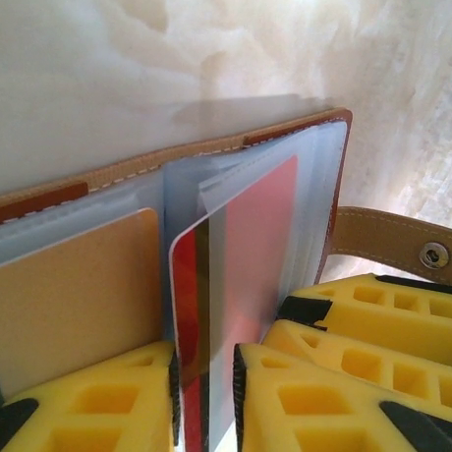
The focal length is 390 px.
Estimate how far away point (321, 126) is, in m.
0.117
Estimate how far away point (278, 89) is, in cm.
10.5
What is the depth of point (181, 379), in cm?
8.6
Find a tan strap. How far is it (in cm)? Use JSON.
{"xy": [429, 251], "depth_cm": 13.8}
